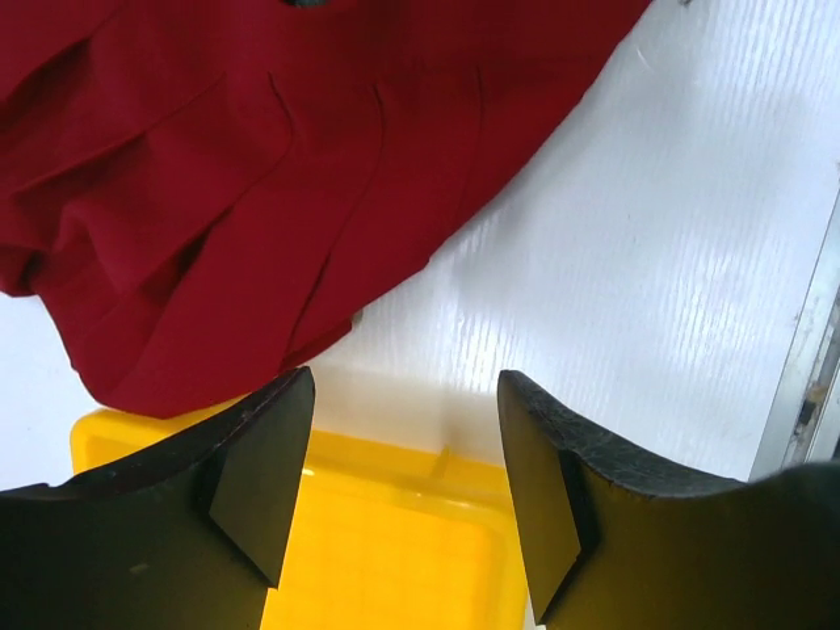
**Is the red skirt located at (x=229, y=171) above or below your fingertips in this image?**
Above.

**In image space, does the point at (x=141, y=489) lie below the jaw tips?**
Yes.

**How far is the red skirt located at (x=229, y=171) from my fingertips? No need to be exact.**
About 14 cm.

